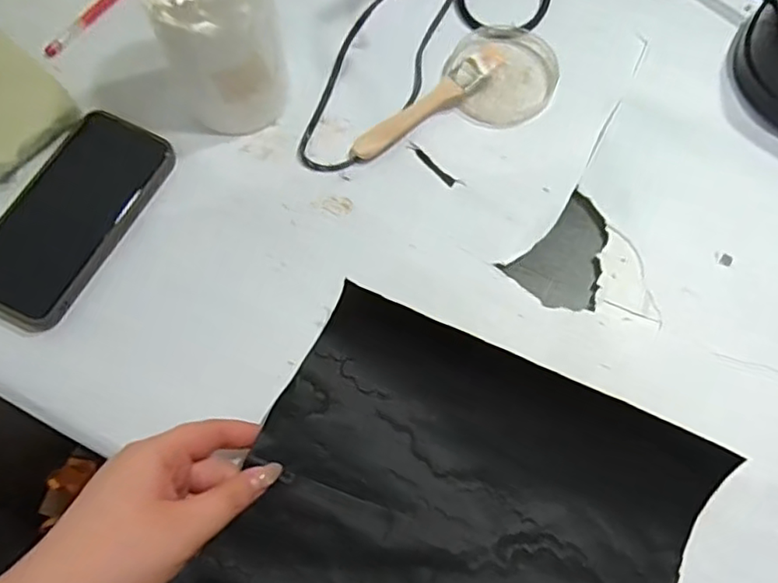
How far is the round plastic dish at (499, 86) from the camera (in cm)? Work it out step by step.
Edge pixels: (443, 75), (559, 75)
Actual span across the view ≈ 9.4 cm
Apparent span = 559 − 443 = 116 px
Focal length ≈ 620 px
Distance = focal length × actual span / apparent span = 620 × 9.4 / 116 = 50.2 cm
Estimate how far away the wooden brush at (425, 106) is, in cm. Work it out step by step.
Edge pixels: (352, 163), (495, 53)
Actual span across the view ≈ 13.8 cm
Apparent span = √((495 − 352)² + (163 − 53)²) = 180 px
Distance = focal length × actual span / apparent span = 620 × 13.8 / 180 = 47.5 cm
